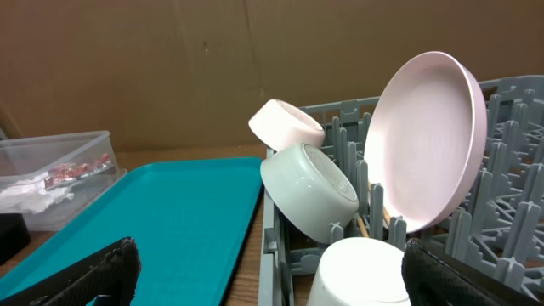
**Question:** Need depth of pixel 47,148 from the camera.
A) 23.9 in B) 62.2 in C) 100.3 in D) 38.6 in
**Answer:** A) 23.9 in

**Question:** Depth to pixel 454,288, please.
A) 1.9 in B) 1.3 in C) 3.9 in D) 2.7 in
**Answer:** D) 2.7 in

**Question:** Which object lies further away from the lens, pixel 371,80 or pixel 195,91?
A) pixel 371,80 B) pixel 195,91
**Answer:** B) pixel 195,91

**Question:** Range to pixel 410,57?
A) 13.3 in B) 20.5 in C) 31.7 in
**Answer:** B) 20.5 in

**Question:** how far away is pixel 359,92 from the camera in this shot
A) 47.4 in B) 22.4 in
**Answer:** B) 22.4 in

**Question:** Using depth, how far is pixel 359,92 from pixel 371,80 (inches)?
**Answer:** 1.3 in

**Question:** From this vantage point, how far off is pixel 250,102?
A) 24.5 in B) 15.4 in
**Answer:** A) 24.5 in

